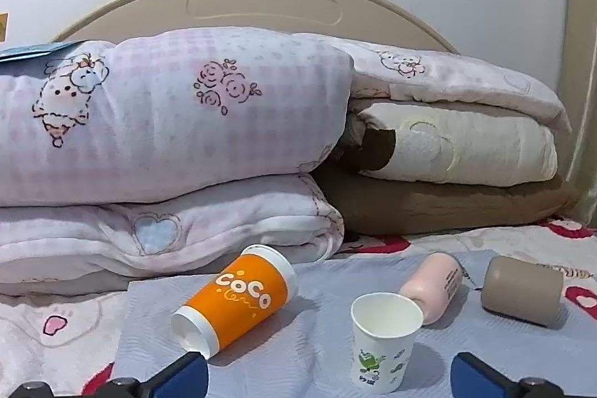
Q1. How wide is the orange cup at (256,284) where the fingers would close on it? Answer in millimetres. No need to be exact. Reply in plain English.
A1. About 65 millimetres across.

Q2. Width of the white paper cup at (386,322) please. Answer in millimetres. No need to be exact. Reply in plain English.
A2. Approximately 53 millimetres.

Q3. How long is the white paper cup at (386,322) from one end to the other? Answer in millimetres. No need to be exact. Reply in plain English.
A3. About 98 millimetres, I think.

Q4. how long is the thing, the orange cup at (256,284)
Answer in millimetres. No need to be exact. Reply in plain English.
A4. It comes to about 151 millimetres.

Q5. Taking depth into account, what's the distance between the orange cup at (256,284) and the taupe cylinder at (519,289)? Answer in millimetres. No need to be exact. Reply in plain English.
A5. The distance is about 326 millimetres.

